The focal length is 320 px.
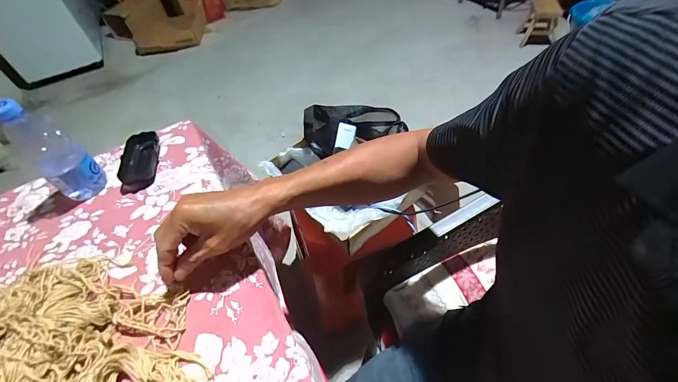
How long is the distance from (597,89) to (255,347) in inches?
14.64

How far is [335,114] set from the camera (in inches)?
34.71

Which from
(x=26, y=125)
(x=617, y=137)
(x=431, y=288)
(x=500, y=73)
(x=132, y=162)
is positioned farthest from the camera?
(x=500, y=73)

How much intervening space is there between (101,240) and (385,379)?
479 millimetres

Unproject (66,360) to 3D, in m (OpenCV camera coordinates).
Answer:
(-0.275, 0.171, 0.321)

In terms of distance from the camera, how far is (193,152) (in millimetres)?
549

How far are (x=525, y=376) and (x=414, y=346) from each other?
18.3cm

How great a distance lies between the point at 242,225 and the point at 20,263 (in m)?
0.354

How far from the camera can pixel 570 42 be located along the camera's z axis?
8.75 inches

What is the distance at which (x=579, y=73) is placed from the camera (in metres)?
0.215

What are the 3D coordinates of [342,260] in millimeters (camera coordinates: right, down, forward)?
(9, 169, 770)

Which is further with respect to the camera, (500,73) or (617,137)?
(500,73)

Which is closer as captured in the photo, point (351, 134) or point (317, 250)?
point (317, 250)

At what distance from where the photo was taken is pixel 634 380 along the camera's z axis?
0.185 meters

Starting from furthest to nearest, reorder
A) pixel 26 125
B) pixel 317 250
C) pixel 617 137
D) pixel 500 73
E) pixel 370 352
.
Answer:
pixel 500 73
pixel 370 352
pixel 317 250
pixel 26 125
pixel 617 137

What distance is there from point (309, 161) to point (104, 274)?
0.543 m

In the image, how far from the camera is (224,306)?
0.372m

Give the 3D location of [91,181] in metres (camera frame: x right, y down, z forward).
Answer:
(-0.389, -0.014, 0.499)

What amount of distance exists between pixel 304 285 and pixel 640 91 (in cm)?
105.5

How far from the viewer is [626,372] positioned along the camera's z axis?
19.1 centimetres

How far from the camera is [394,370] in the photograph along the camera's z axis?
1.716ft

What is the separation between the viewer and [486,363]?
41.3 cm

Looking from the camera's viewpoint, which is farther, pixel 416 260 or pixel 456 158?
pixel 416 260
